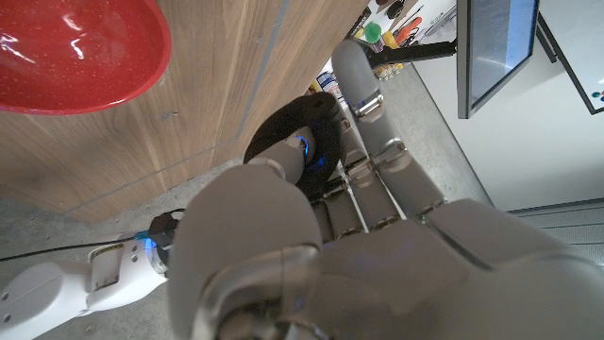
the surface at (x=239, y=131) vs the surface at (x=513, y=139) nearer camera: the surface at (x=239, y=131)
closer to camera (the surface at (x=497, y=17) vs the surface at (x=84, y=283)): the surface at (x=84, y=283)
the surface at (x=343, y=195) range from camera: 0.121m
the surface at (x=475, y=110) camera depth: 0.574m
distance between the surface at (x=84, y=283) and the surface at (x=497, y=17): 1.015m
